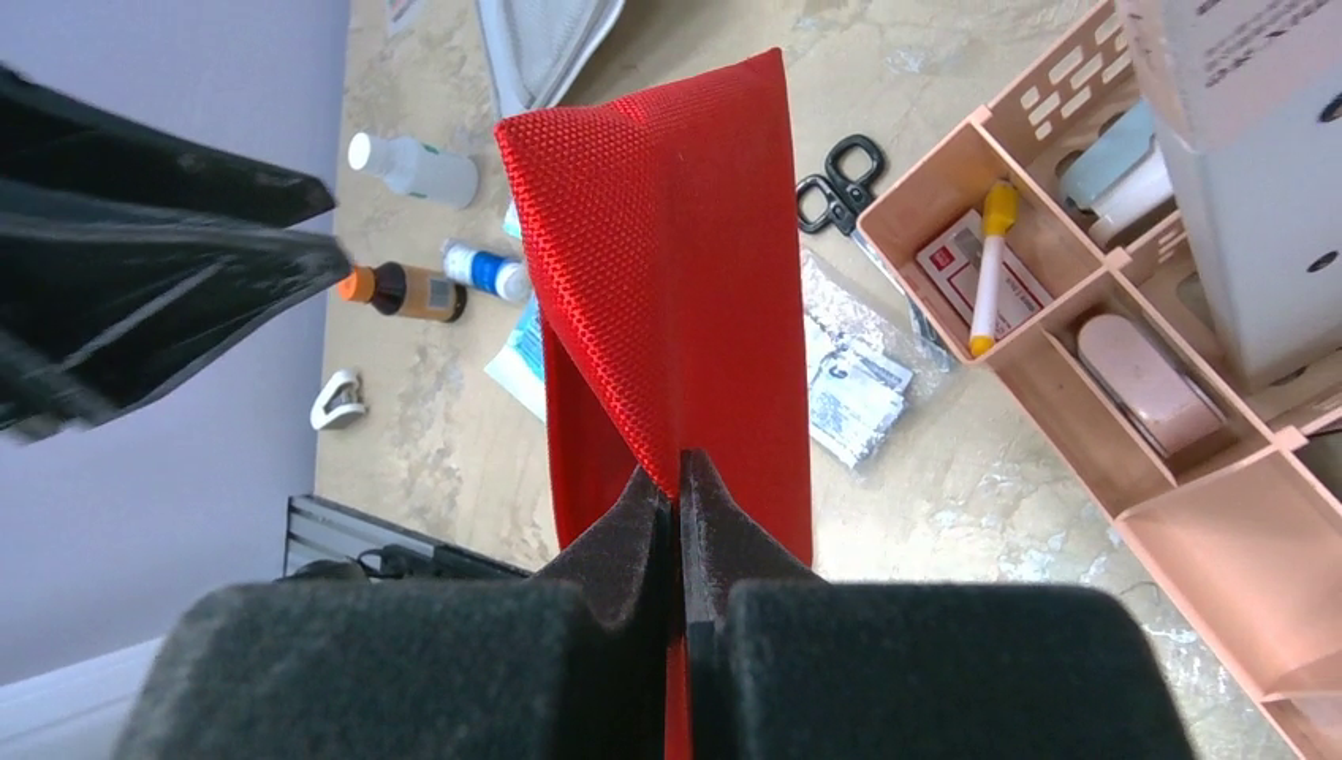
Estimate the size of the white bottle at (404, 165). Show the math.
Real size ≈ 10.3 cm
Edge pixels: (350, 146), (475, 191)
Size in the image = √((475 − 350)² + (191 − 146)²) = 133 px
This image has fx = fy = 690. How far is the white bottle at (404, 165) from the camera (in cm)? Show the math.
Depth = focal length × real size / size in the image = 690 × 10.3 / 133 = 53.4 cm
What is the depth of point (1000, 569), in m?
0.35
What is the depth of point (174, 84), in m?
0.64
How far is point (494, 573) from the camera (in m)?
0.57
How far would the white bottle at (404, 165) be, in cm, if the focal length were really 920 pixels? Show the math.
Depth = focal length × real size / size in the image = 920 × 10.3 / 133 = 71.2 cm
